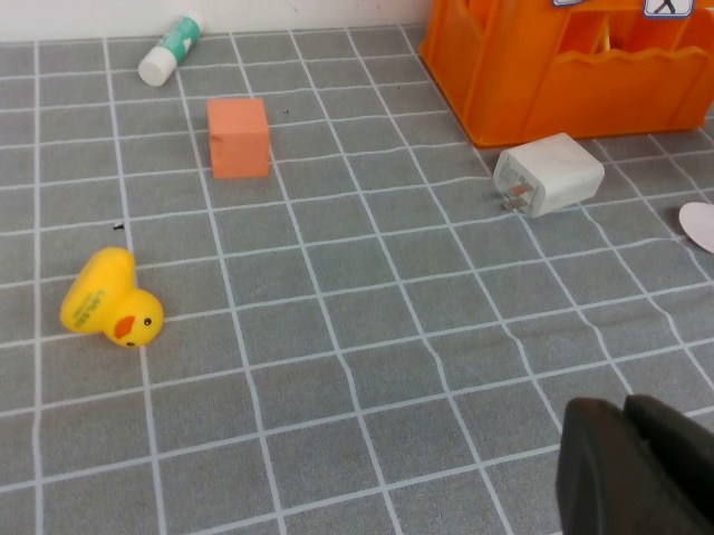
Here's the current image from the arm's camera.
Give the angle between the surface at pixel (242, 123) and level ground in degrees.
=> around 2°
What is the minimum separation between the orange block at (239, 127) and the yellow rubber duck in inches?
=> around 4 inches
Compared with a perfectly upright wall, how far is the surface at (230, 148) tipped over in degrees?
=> around 2°
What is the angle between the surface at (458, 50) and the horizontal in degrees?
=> around 88°
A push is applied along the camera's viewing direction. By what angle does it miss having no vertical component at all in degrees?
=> around 47°
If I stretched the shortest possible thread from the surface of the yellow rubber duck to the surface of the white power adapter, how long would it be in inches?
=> around 9 inches
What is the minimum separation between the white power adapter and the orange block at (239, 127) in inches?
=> around 6 inches
